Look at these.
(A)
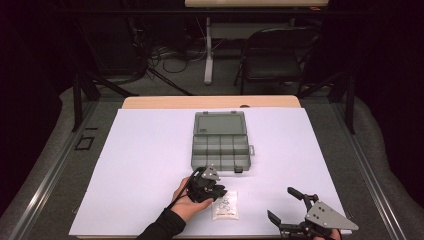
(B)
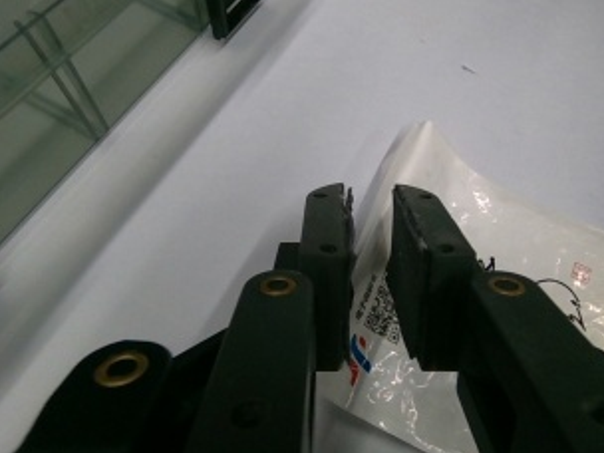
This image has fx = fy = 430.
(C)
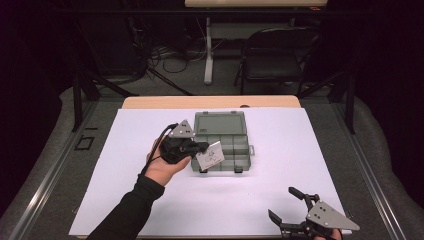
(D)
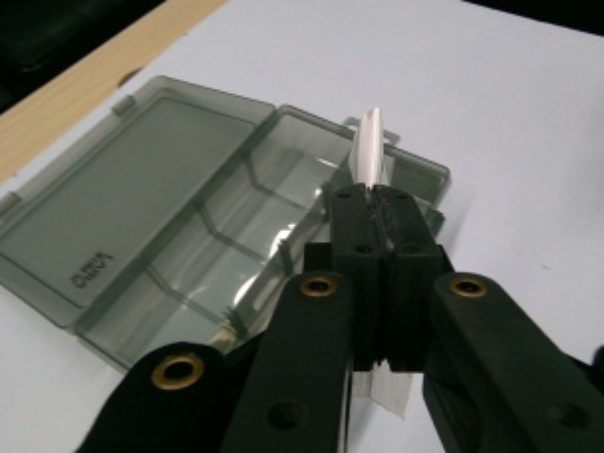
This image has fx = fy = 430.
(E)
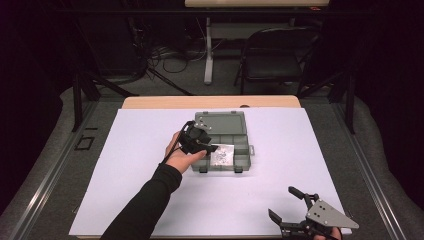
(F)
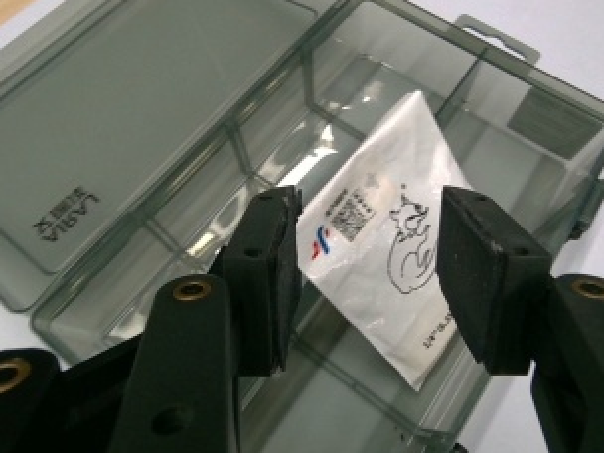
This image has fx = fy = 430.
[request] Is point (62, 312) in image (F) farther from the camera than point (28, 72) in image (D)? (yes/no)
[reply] No.
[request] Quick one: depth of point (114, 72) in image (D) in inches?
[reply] Roughly 17.5 inches.
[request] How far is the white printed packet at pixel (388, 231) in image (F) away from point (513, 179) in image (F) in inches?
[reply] Roughly 3.4 inches.
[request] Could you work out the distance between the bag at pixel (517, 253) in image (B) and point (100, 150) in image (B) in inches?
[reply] Roughly 4.8 inches.
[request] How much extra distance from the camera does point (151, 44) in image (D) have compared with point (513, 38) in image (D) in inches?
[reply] Roughly 2.4 inches.
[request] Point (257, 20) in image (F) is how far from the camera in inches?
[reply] Roughly 9.1 inches.
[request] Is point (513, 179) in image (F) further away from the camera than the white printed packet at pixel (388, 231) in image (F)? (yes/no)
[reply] Yes.
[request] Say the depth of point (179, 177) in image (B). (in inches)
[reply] Roughly 4.8 inches.
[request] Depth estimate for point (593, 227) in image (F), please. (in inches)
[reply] Roughly 7.4 inches.
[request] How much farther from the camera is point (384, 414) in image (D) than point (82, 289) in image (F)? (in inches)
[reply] 2.7 inches.
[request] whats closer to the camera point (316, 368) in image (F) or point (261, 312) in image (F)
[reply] Point (261, 312) in image (F).
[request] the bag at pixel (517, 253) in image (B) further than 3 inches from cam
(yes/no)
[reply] Yes.
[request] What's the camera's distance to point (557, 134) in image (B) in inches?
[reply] Roughly 5.4 inches.
